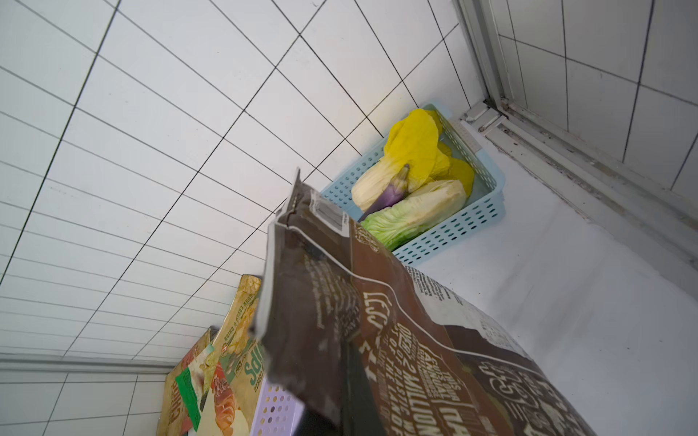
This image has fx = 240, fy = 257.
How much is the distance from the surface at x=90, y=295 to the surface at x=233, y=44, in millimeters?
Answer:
about 592 millimeters
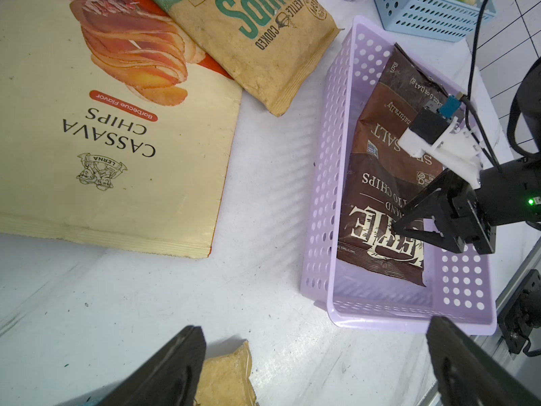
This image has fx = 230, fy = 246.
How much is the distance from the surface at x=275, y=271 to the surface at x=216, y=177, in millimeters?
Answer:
about 116 millimeters
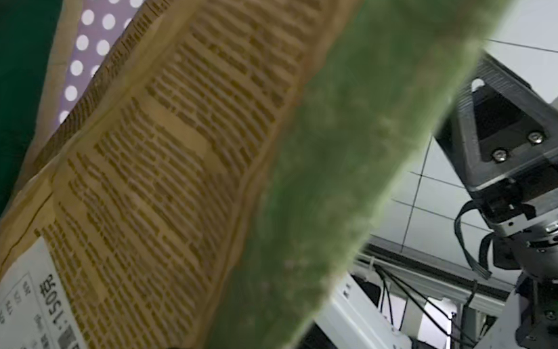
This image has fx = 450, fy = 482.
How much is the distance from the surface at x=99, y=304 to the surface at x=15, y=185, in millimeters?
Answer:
about 138 millimeters
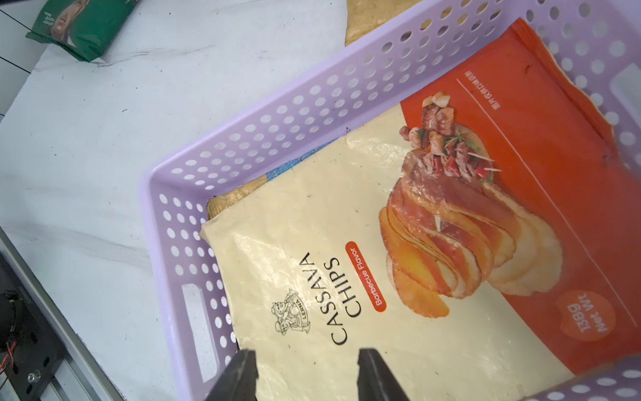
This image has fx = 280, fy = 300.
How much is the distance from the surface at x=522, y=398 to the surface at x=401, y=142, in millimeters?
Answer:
about 178 millimeters
